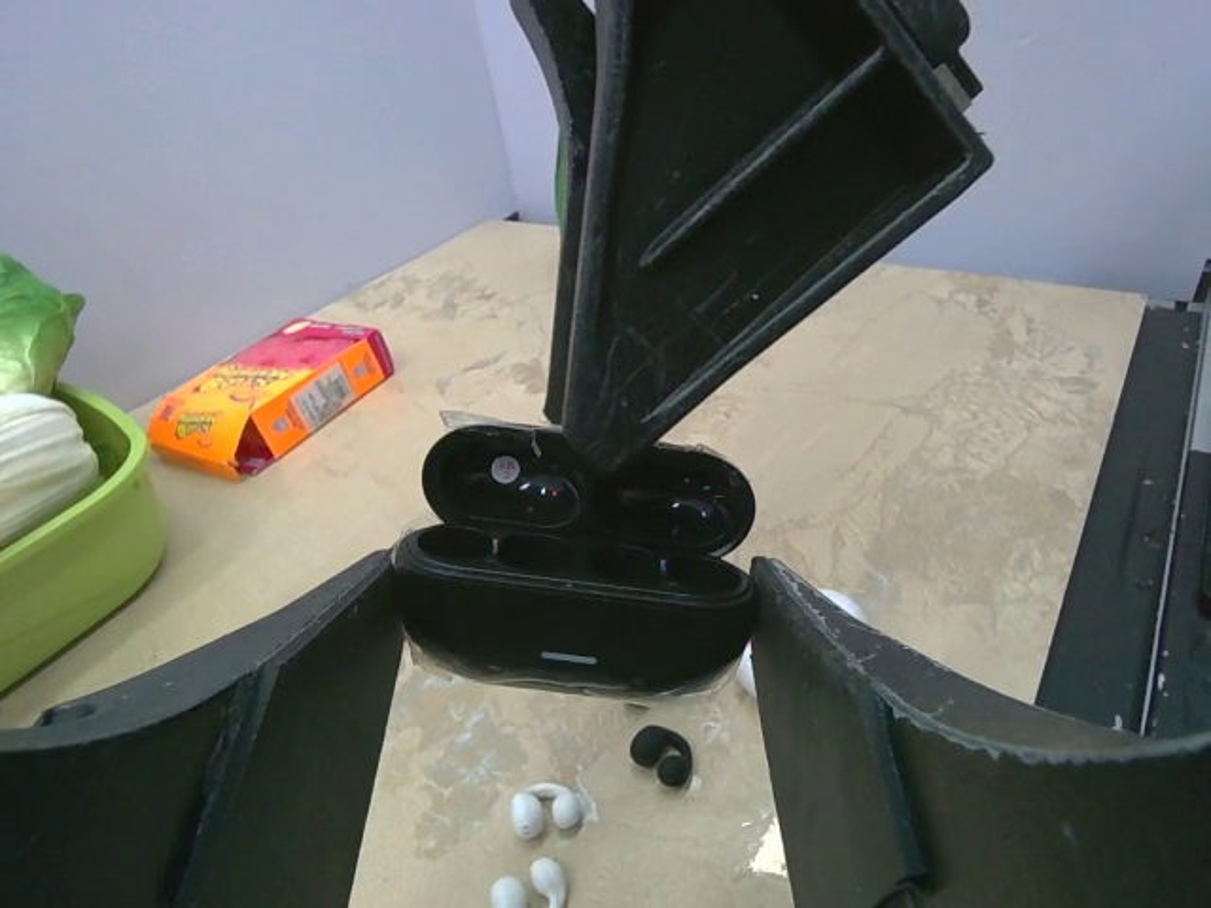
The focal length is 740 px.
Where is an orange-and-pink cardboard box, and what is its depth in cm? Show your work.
Location: (273, 392)
Edge pixels: (168, 461), (377, 331)
Span in the image = √((377 - 168)² + (461 - 331)²) = 246 px
True span ≈ 18.3 cm
Depth = focal length × true span / span in the image = 740 × 18.3 / 246 = 55.0 cm
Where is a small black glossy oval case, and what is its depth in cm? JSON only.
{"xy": [570, 653], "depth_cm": 12.9}
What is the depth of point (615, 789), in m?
0.30
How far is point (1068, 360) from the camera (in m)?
0.51
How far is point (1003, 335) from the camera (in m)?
0.55
